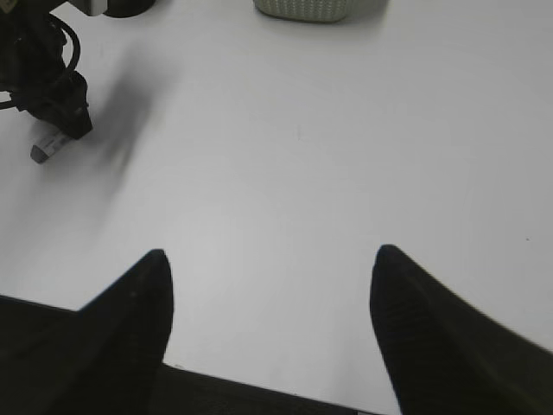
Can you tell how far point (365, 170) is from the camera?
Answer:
40 centimeters
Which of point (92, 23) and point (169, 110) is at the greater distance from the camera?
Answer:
point (92, 23)
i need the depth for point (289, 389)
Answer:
31 centimeters
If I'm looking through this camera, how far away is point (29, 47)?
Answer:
32 centimeters
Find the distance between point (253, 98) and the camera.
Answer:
44 centimeters
